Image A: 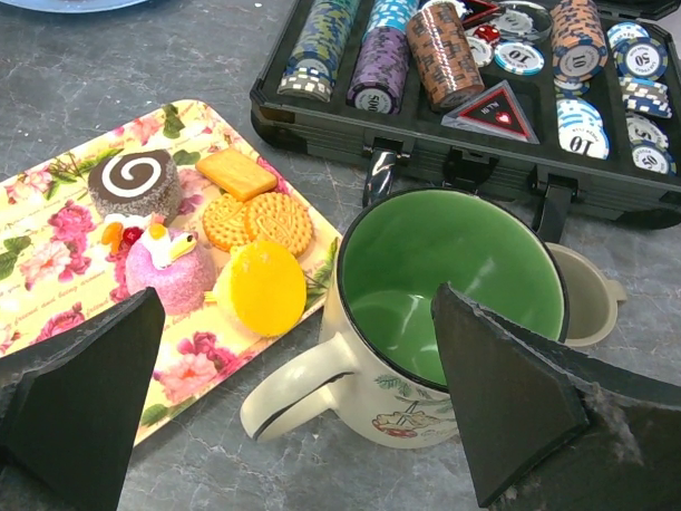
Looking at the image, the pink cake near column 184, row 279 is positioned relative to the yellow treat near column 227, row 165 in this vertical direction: down.
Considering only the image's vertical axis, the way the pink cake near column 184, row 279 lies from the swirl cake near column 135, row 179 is down.
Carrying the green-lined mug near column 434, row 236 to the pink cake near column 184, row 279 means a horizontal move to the left in the frame.
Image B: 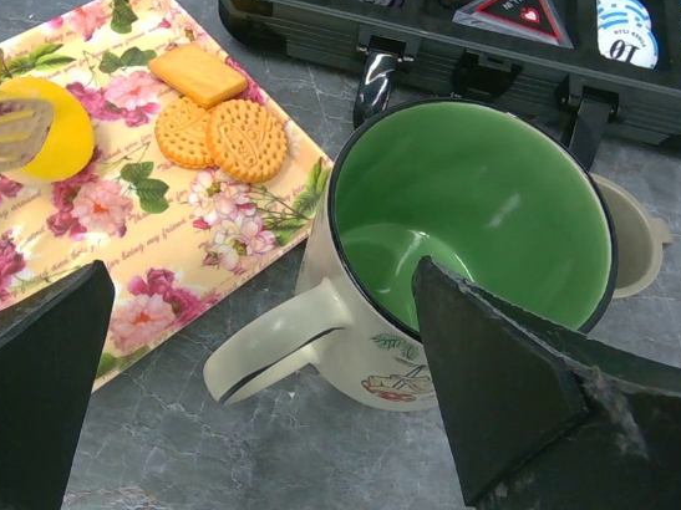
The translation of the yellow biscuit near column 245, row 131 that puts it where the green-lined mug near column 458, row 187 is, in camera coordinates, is 9.9 centimeters right, 3.3 centimeters down and 5.4 centimeters back.
